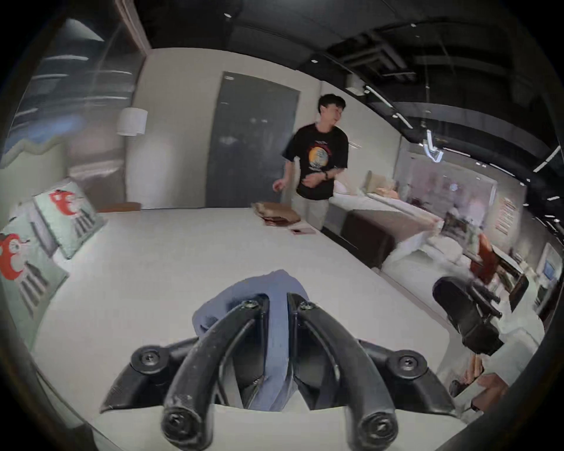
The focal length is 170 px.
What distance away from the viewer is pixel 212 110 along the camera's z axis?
6.712 ft

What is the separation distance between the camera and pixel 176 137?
6.444 feet

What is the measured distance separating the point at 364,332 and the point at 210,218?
3.261ft

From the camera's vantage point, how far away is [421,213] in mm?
3375

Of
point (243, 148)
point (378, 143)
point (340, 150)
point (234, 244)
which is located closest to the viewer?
point (234, 244)

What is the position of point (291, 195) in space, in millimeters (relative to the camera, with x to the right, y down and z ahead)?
(168, -571, 3154)

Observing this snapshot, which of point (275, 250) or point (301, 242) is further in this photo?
point (301, 242)

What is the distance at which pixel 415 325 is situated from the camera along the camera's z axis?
42.2 centimetres

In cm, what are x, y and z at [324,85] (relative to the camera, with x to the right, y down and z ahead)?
(85.9, -285.0, 254.3)

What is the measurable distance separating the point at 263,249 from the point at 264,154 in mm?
2407

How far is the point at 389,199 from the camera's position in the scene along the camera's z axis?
12.944ft

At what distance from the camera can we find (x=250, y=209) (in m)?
1.282

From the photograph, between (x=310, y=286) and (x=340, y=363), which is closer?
(x=340, y=363)

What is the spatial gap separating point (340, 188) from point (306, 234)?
2.373 metres

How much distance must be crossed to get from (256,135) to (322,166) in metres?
1.821

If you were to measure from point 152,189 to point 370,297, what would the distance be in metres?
2.920

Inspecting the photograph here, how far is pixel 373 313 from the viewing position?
49.2cm

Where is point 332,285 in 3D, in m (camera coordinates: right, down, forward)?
(0.196, 0.240, 0.615)

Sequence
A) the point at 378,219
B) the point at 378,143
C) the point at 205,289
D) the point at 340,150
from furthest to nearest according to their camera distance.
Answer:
the point at 378,143, the point at 378,219, the point at 340,150, the point at 205,289

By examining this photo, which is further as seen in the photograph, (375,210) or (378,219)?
(375,210)

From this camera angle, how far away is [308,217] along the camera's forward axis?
60.04 inches

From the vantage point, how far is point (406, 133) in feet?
13.529

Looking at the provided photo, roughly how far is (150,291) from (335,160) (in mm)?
1386
